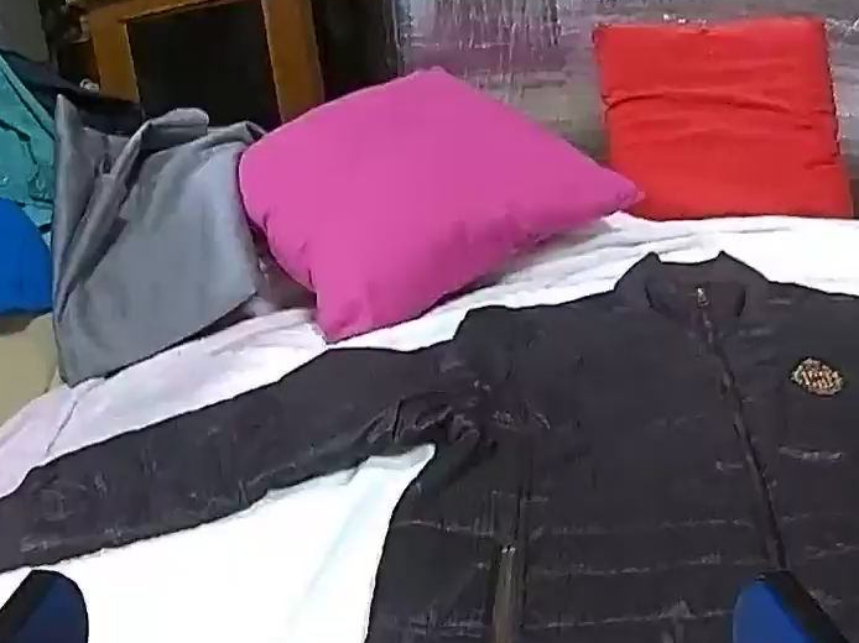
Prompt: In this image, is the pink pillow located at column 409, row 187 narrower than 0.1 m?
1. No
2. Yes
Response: 1

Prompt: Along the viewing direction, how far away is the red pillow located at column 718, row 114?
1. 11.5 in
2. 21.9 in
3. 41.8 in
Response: 3

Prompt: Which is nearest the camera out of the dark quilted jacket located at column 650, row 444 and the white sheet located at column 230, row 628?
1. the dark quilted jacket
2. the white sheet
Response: 2

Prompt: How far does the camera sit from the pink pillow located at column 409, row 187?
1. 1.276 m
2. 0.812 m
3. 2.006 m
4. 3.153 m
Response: 2

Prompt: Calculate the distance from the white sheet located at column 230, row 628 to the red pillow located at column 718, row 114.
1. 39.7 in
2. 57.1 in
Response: 1

